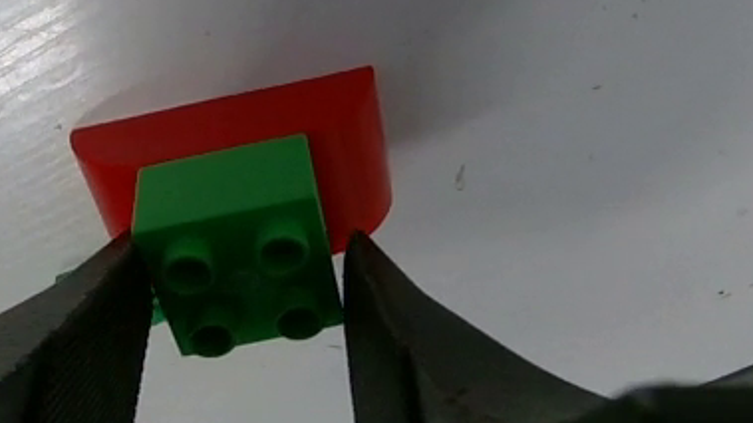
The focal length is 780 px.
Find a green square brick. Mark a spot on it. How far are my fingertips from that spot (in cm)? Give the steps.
Where the fingertips would meet: at (244, 240), depth ≈ 14.9 cm
Green square brick: at (227, 221), depth ≈ 12.8 cm
Ahead = object depth − fingertip depth = 12.8 − 14.9 = -2.1 cm
Right of the fingertips ≈ -0.2 cm
Down from the fingertips ≈ -0.6 cm
Total distance = √(ahead² + right² + down²) = √((-2.1)² + (-0.2)² + (-0.6)²) = 2.2 cm
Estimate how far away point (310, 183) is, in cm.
12.8
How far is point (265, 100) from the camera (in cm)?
15.4
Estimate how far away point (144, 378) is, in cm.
20.3
